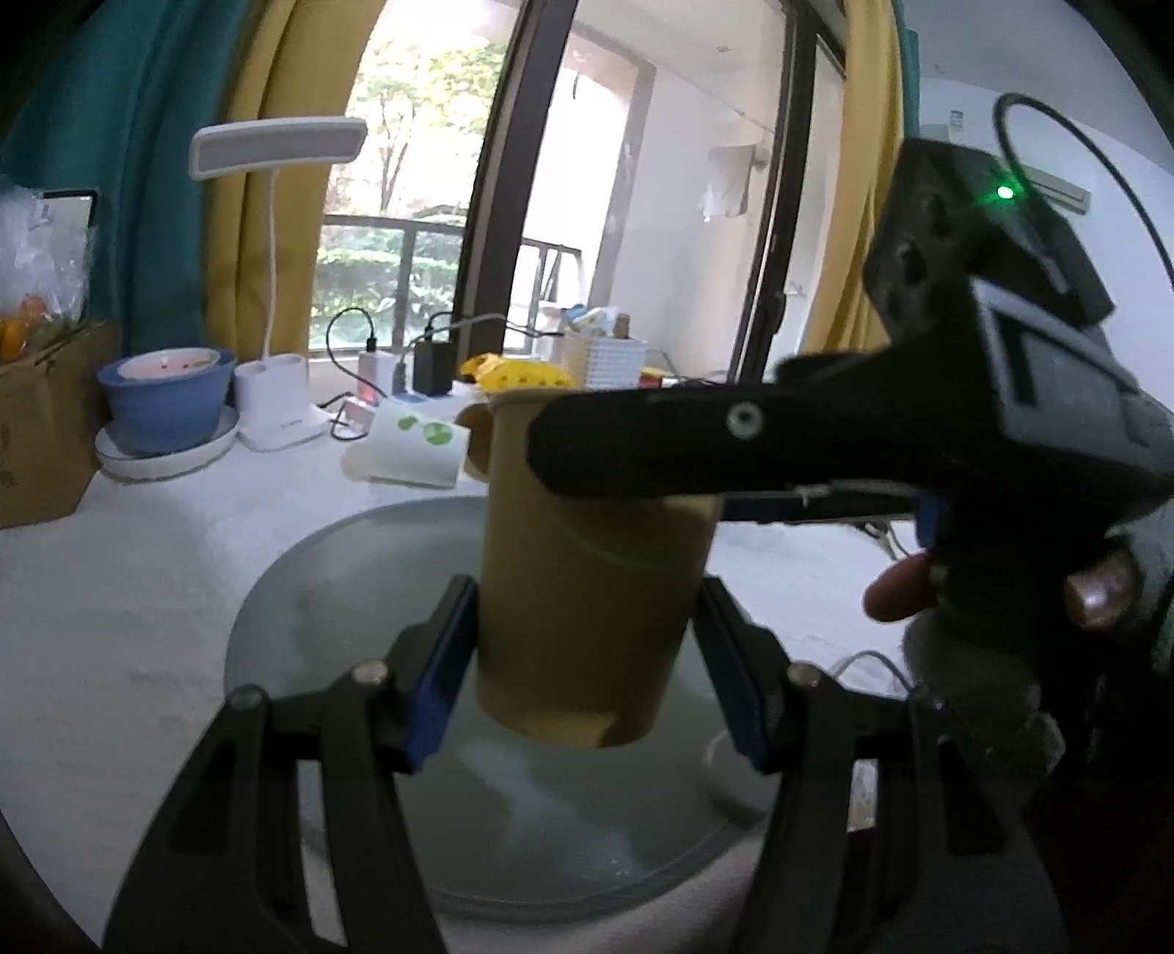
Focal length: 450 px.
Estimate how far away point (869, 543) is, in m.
0.42
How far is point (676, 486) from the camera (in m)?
0.07
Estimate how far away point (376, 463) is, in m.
0.35
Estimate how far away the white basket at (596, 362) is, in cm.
66.4
